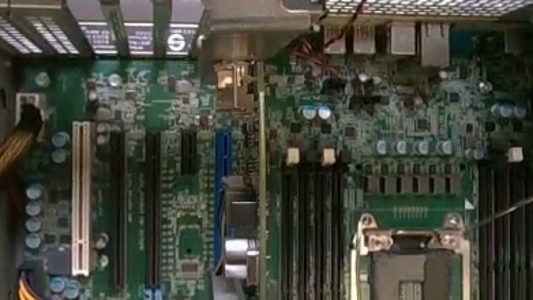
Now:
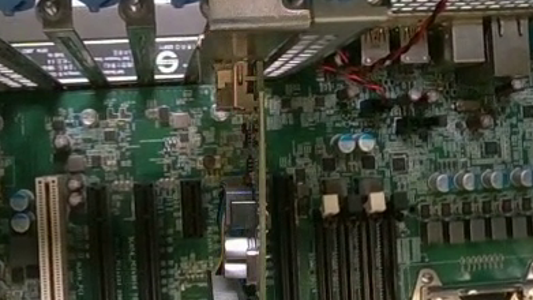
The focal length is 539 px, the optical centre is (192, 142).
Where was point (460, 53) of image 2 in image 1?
[396, 47]
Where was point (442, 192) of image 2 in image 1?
[381, 155]
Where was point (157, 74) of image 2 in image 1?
[168, 51]
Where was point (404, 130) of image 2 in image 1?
[355, 105]
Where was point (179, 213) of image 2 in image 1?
[178, 157]
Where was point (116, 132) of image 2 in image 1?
[134, 93]
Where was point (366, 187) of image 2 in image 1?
[322, 146]
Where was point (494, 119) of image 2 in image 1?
[424, 101]
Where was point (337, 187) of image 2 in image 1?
[300, 145]
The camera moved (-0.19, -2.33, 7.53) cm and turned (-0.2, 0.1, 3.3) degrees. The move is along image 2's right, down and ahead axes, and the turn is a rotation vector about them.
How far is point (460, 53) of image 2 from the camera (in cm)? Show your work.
Match in image 1: (396, 47)
Lens distortion: small
Without the rotation = (396, 47) rotated by (0.2, -0.1, -3.3) degrees = (389, 34)
Shift in x = 389 - 460 = -71 px
Pixels from centre = 389 - 192 = 197 px
Depth = (focal length * move right - pixels from centre * move ahead) / shift = (539 * (-0.19) - 197 * 7.53) / (-71) = (-102.41 - 1483.41) / (-71) = -1585.82 / (-71) = 22.3 cm
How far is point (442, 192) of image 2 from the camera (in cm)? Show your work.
Match in image 1: (381, 155)
Lens distortion: small
Without the rotation = (381, 155) rotated by (0.2, -0.1, -3.3) degrees = (380, 142)
Shift in x = 380 - 442 = -62 px
Pixels from centre = 380 - 192 = 188 px
Depth = (focal length * move right - pixels from centre * move ahead) / shift = (539 * (-0.19) - 188 * 7.53) / (-62) = (-102.41 - 1415.64) / (-62) = -1518.05 / (-62) = 24.5 cm
